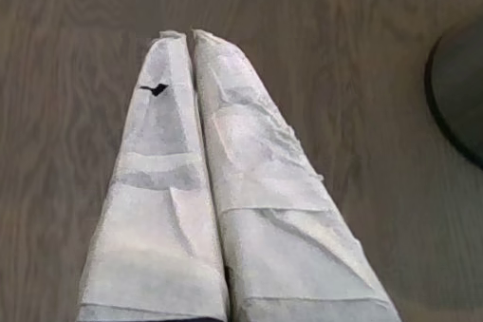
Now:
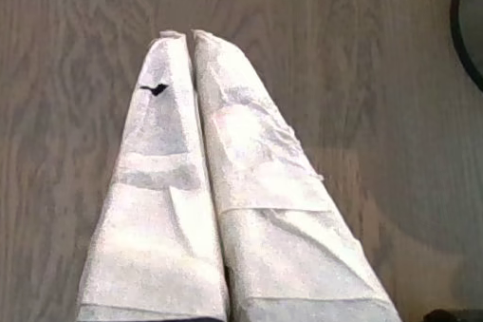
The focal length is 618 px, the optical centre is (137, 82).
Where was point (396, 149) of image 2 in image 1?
[383, 209]
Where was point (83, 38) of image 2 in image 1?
[88, 110]
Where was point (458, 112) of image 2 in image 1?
[440, 174]
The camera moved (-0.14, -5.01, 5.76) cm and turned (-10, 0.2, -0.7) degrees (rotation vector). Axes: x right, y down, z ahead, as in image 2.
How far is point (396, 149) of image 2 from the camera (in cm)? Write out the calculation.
In image 1: (383, 209)
Lens distortion: small
Corrected for the turn = (383, 209) rotated by (10, -0.2, 0.7) degrees = (375, 102)
Disparity in y = 102 - 149 = -47 px
Pixels from centre = 102 - 82 = 20 px
Depth = (focal length × move down - pixels from centre × move ahead) / disparity = (618 × (-5.01) - 20 × 5.76) / (-47) = (-3096.18 - 115.2) / (-47) = -3211.38 / (-47) = 68.3 cm
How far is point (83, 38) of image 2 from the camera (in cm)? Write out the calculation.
In image 1: (88, 110)
Lens distortion: small
Corrected for the turn = (88, 110) rotated by (10, -0.2, 0.7) degrees = (86, 1)
Disparity in y = 1 - 38 = -37 px
Pixels from centre = 1 - 82 = -81 px
Depth = (focal length × move down - pixels from centre × move ahead) / disparity = (618 × (-5.01) - (-81) × 5.76) / (-37) = (-3096.18 - (-466.56)) / (-37) = -2629.62 / (-37) = 71.1 cm
